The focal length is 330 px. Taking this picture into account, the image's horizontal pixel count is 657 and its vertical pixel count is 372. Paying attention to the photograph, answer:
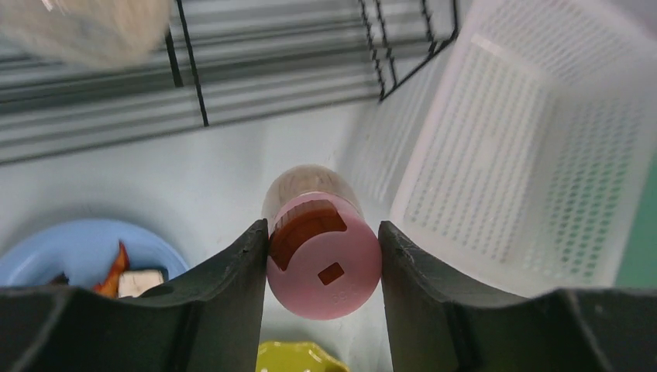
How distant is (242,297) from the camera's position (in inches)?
3.49

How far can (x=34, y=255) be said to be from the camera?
320 millimetres

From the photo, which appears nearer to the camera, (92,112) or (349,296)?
(349,296)

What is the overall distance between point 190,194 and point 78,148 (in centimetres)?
12.1

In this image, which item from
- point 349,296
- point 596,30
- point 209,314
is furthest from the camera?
point 596,30

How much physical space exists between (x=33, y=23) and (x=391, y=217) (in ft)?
0.93

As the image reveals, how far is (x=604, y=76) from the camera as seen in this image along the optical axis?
1.426ft

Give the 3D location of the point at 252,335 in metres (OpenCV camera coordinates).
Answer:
(-0.024, 0.045, 0.100)

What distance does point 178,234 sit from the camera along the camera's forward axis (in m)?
0.36

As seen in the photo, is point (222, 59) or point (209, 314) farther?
point (222, 59)

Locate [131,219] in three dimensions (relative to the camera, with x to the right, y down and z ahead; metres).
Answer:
(-0.213, 0.036, 0.354)

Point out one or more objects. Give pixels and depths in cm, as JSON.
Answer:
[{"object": "pink-lidded jar", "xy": [325, 270], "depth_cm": 12.6}]

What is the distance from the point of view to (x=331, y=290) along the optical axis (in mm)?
128

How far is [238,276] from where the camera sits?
0.09 meters

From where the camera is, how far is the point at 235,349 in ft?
0.27

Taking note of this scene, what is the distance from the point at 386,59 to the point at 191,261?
337 mm

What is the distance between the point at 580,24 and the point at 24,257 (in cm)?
65.1

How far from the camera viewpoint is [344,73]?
41.3 centimetres
